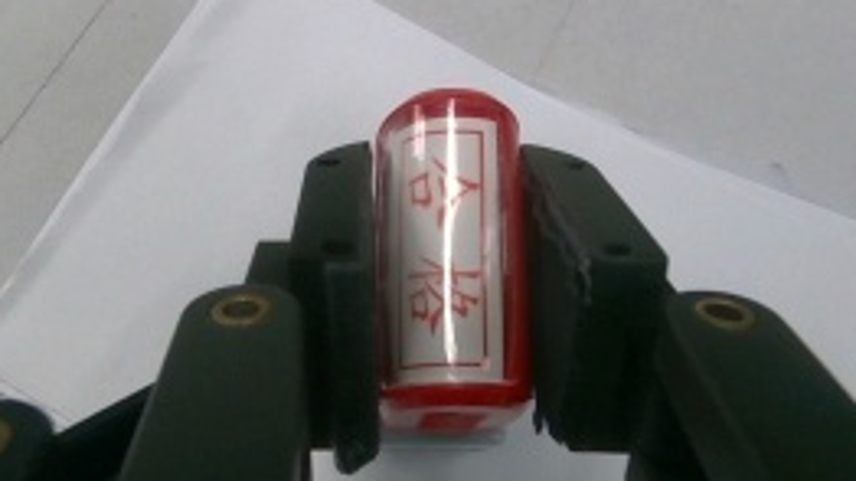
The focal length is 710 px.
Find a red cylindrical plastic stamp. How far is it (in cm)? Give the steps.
Pixel: (449, 224)
Edges: (448, 89), (457, 429)
Span in the image = √((457 - 448)² + (429 - 89)²) = 340 px
True span ≈ 5.0 cm
Depth = focal length · true span / span in the image = 710 · 5.0 / 340 = 10.4 cm
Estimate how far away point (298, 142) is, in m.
0.145
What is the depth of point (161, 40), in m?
0.153
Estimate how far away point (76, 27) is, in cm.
15.3
